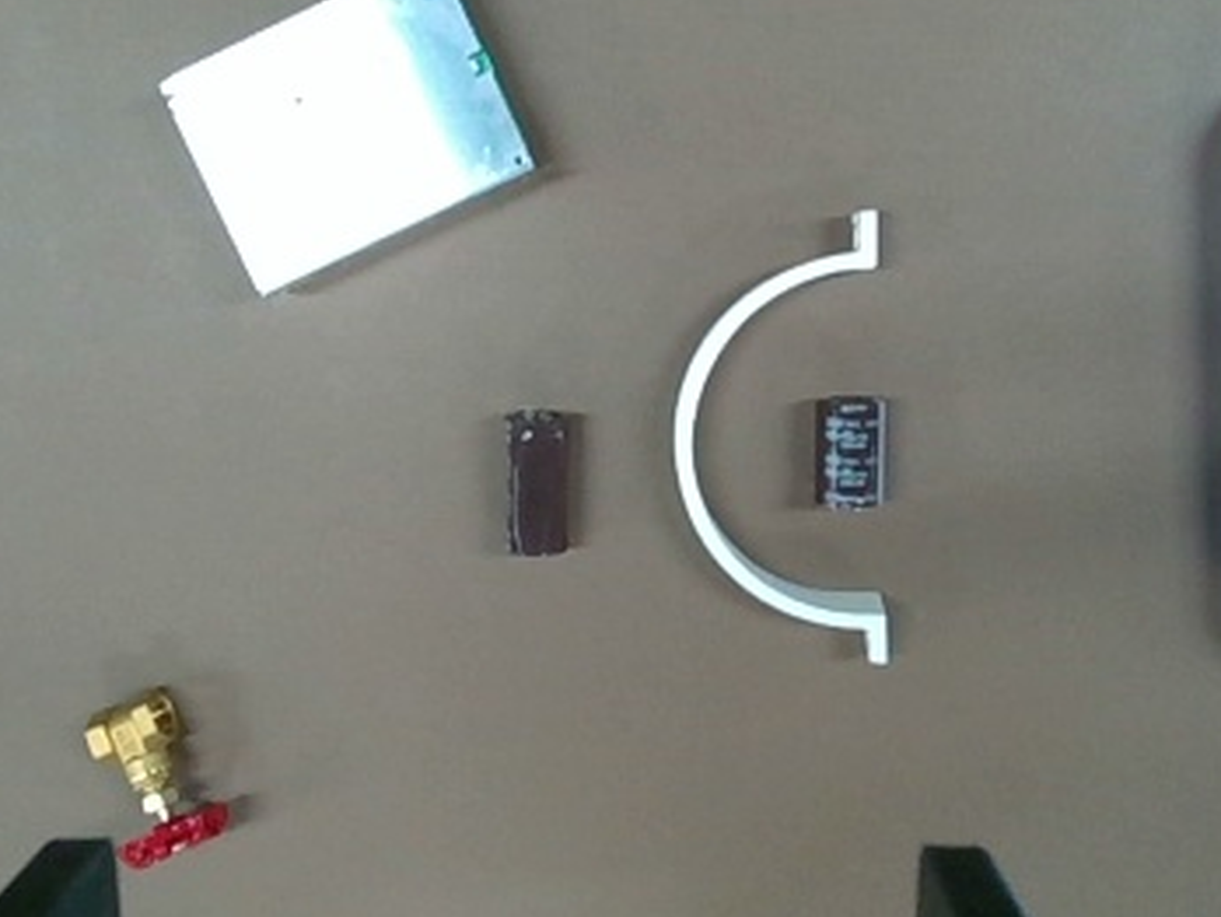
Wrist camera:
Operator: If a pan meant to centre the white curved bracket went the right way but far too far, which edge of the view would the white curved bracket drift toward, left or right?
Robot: left
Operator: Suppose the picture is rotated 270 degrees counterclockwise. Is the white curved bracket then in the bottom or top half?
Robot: bottom
